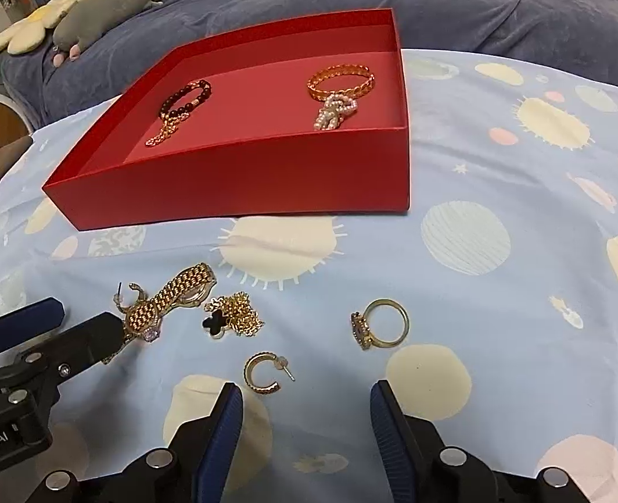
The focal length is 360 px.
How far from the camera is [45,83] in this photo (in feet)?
2.92

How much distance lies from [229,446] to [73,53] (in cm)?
128.2

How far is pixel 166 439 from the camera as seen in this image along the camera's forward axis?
0.13 meters

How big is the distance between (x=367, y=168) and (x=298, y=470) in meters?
0.13

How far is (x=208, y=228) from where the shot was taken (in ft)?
0.66

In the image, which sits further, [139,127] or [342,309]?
[139,127]

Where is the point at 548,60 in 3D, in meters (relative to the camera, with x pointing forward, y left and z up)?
(0.555, -0.503, 0.427)

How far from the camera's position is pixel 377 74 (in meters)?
0.28

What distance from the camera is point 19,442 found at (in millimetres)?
74

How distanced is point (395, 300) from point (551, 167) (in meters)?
0.14

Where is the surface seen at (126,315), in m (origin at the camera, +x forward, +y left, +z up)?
(0.172, 0.098, -0.032)

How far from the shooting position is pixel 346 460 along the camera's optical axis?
0.368ft

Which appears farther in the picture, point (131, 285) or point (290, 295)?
point (131, 285)

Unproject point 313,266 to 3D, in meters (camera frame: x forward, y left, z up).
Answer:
(0.169, -0.002, -0.007)

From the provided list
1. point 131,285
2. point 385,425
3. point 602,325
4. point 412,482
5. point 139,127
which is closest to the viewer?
point 412,482

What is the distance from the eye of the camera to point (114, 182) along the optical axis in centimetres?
18.9

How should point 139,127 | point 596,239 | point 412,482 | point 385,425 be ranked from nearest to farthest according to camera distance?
point 412,482 → point 385,425 → point 596,239 → point 139,127

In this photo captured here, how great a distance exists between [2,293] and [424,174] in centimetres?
33.3

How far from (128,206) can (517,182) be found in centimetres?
23.5

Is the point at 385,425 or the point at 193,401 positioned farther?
the point at 193,401

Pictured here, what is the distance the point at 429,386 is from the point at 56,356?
144mm

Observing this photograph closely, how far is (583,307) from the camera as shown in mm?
127

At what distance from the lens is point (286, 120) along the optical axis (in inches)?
10.32
